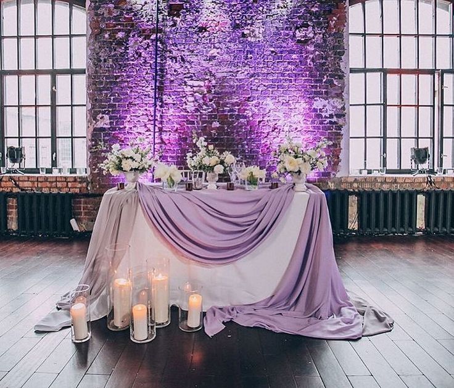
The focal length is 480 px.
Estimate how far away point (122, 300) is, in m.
3.31
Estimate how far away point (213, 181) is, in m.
4.14
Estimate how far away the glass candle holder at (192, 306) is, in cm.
332.4
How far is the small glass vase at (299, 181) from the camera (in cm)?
378.7
